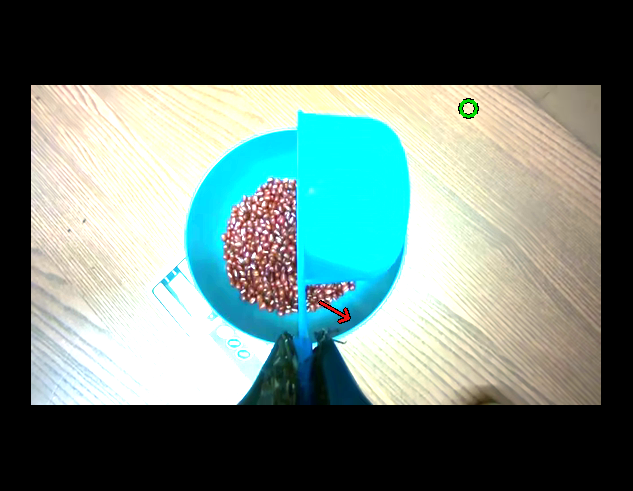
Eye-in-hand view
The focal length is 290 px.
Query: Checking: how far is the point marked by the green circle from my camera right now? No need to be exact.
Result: 35 centimetres
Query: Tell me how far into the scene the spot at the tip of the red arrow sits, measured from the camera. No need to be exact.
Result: 22 centimetres
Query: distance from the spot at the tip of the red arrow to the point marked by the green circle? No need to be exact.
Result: 30 centimetres
